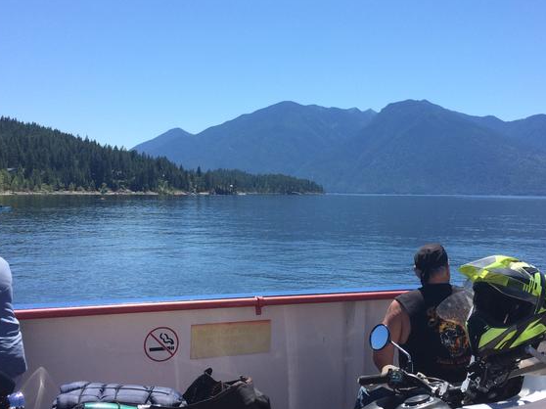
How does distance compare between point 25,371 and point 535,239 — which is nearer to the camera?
point 25,371

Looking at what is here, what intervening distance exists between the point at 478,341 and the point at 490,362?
100 millimetres

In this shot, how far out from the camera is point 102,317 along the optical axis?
3839 mm

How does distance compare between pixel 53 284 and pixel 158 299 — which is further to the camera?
pixel 53 284

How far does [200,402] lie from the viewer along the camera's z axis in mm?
2169

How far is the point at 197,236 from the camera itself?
58.1m

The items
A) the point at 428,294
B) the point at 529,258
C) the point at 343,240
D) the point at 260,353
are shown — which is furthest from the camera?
the point at 343,240

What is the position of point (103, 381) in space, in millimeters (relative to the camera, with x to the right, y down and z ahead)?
(-1018, 1062, 3851)

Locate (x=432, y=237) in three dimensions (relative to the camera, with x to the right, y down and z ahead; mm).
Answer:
(14400, 2964, 56637)

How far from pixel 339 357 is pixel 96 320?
1.66 m

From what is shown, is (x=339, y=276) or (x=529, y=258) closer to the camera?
(x=339, y=276)

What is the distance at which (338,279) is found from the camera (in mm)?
32193

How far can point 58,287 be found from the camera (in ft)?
109

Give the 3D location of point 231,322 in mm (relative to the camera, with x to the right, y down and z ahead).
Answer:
(-269, 767, 4136)

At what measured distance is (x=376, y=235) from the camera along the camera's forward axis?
5996 cm

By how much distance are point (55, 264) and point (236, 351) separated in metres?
39.2

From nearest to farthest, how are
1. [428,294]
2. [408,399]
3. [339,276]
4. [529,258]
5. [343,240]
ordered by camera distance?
[408,399] → [428,294] → [339,276] → [529,258] → [343,240]

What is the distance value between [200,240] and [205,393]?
5228 centimetres

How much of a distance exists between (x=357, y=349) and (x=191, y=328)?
1204 mm

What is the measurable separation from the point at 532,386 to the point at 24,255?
45329 millimetres

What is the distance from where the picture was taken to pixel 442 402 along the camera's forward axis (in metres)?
2.62

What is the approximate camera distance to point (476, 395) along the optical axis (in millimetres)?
2682

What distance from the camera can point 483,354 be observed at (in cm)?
272
